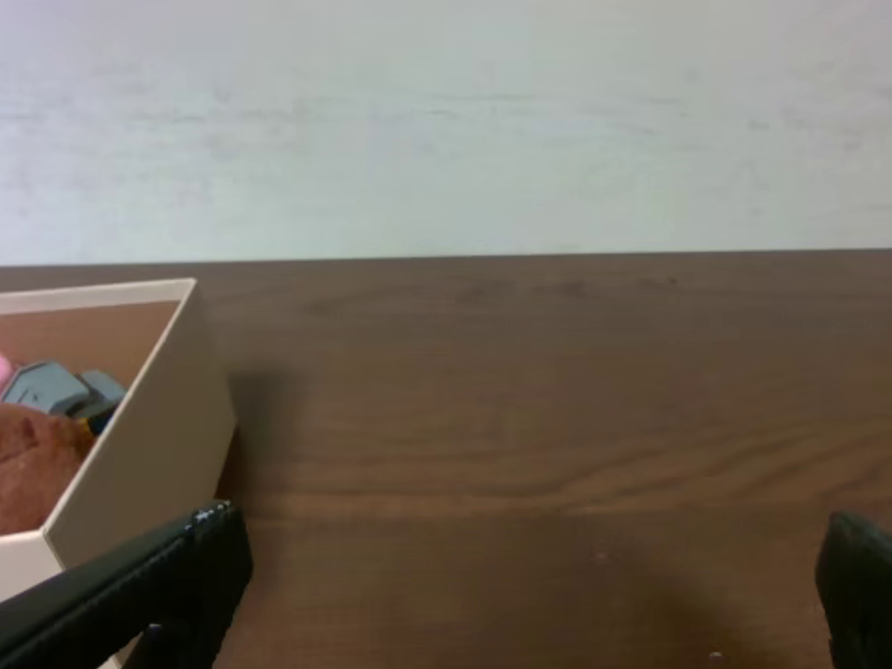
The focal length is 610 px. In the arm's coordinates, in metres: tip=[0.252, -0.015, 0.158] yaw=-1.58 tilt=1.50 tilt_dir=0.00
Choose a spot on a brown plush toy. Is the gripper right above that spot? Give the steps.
Brown plush toy: pixel (12, 450)
Spot straight below the gripper: below the picture
Gap right in the picture ≈ -0.195 m
Gap up in the picture ≈ 0.105 m
Picture right, in the arm's axes = (cos(yaw), sin(yaw)) = (cos(-1.58), sin(-1.58)) = (-0.009, -1.000)
Picture up, in the arm's axes = (-sin(yaw), cos(yaw)) = (1.000, -0.009)
Move = gap right · picture right + gap up · picture up = -0.195 · (-0.009, -1.000) + 0.105 · (1.000, -0.009) = (0.107, 0.194) m
New position = tip + move = (0.252, -0.015) + (0.107, 0.194) = (0.359, 0.179) m
Distance to move = √(0.107² + 0.194²) = 0.222 m
Lined up (within 0.02 m)? 0.222 ≥ 0.02, so no
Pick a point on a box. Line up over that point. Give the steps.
Box: pixel (123, 328)
Spot straight below the gripper: below the picture
Gap right in the picture ≈ -0.226 m
Gap up in the picture ≈ 0.220 m
Picture right, in the arm's axes = (cos(yaw), sin(yaw)) = (cos(-1.58), sin(-1.58)) = (-0.009, -1.000)
Picture up, in the arm's axes = (-sin(yaw), cos(yaw)) = (1.000, -0.009)
Move = gap right · picture right + gap up · picture up = -0.226 · (-0.009, -1.000) + 0.220 · (1.000, -0.009) = (0.222, 0.224) m
New position = tip + move = (0.252, -0.015) + (0.222, 0.224) = (0.474, 0.209) m
Distance to move = √(0.222² + 0.224²) = 0.315 m
Lined up before the move (within 0.02 m)? 0.315 ≥ 0.02, so no
